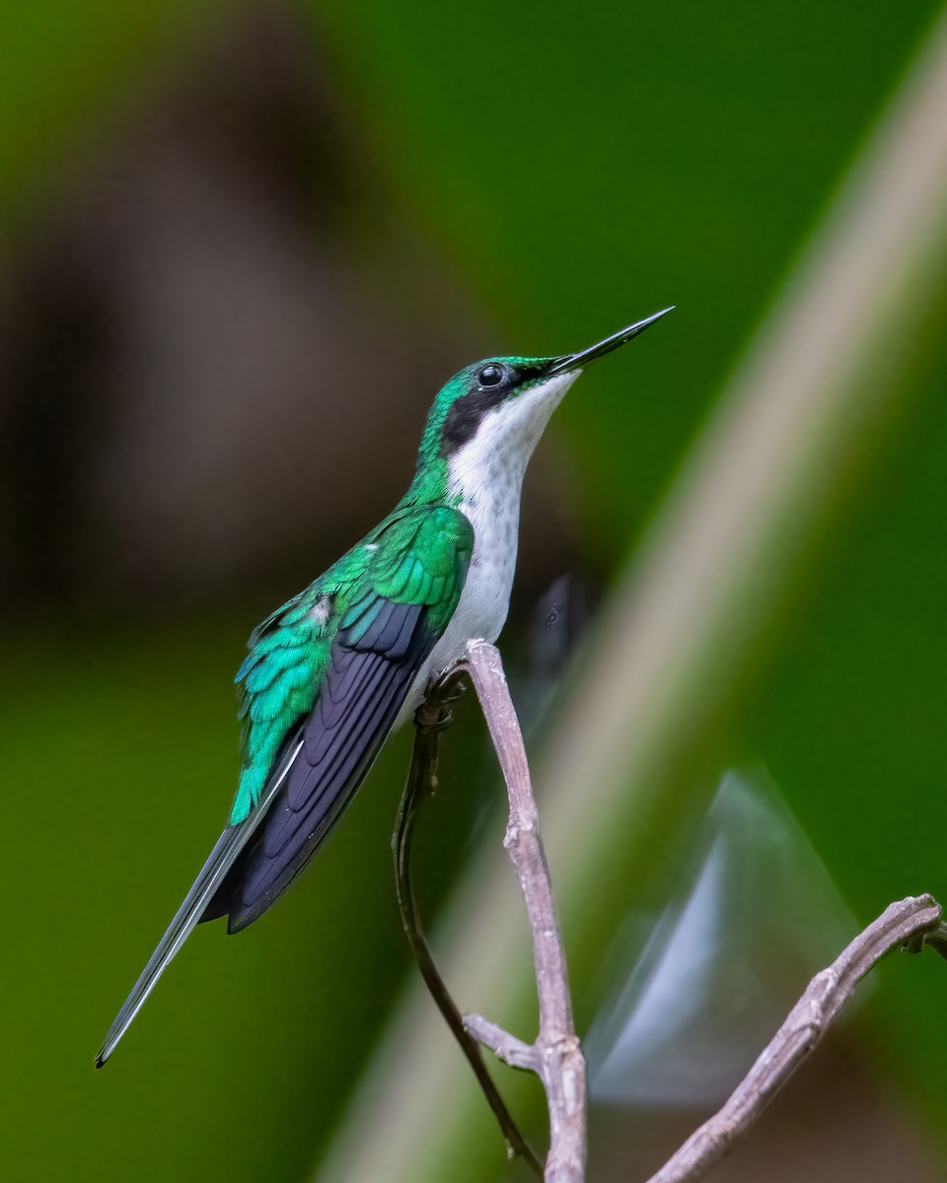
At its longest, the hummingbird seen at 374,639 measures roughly 11 centimeters.
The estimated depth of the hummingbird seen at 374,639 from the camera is 22 centimeters.
